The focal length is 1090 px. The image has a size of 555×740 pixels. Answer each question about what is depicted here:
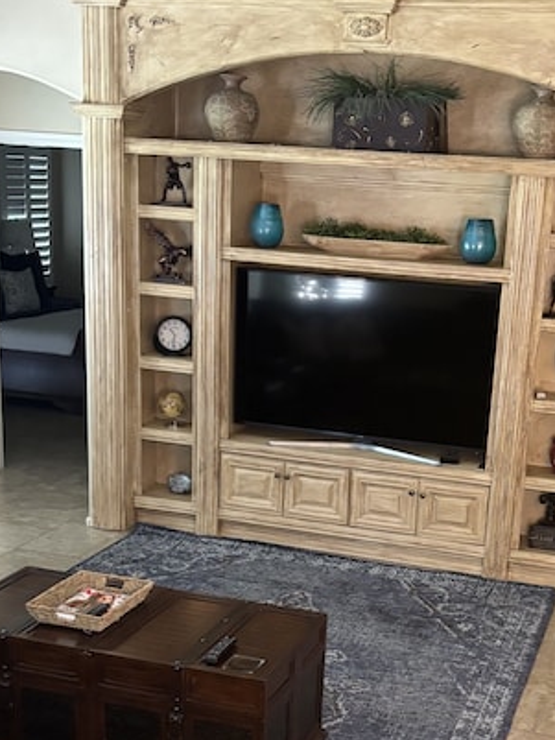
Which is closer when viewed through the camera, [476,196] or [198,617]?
[198,617]

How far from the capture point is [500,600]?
5.24 meters

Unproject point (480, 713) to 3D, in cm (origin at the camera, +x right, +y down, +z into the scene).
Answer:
(78, 133, 408)

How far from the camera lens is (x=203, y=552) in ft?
19.2

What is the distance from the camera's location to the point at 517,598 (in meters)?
5.27

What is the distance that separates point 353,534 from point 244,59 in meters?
2.46

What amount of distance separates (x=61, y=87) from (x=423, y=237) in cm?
203

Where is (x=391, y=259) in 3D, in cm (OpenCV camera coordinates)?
(59, -56, 563)

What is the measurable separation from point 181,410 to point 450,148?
2.07 m

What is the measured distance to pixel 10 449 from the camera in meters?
7.89

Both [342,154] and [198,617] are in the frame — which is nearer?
[198,617]

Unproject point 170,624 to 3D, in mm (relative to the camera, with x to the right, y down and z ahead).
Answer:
(-359, 853, 3629)

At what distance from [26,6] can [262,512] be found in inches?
113

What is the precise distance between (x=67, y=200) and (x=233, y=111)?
5.49 metres

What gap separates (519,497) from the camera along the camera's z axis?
5466mm

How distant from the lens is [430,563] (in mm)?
5677

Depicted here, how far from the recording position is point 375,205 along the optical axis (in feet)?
19.6

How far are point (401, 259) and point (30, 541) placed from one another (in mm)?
2487

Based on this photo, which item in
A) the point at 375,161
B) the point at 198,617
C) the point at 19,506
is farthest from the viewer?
the point at 19,506

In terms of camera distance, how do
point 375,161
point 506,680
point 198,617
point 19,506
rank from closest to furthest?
1. point 198,617
2. point 506,680
3. point 375,161
4. point 19,506

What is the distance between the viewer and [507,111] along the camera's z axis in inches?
222

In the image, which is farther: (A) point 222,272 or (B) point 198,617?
(A) point 222,272

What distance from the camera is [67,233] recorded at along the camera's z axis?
1097 cm
